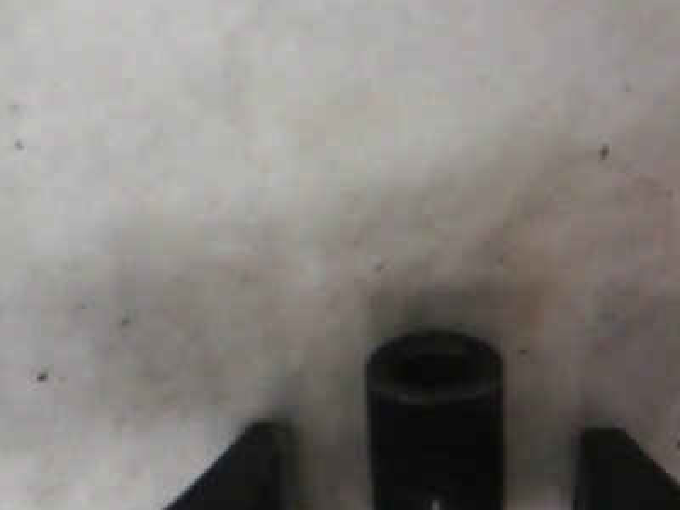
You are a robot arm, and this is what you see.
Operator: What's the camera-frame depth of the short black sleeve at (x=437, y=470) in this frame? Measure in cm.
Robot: 10.3
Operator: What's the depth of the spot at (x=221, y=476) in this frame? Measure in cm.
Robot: 10.2
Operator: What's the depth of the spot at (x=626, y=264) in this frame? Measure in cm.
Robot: 11.0
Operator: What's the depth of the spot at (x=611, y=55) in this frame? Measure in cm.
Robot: 9.9
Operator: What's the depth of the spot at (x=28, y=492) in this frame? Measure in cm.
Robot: 12.5
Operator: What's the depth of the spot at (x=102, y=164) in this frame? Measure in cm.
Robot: 10.6
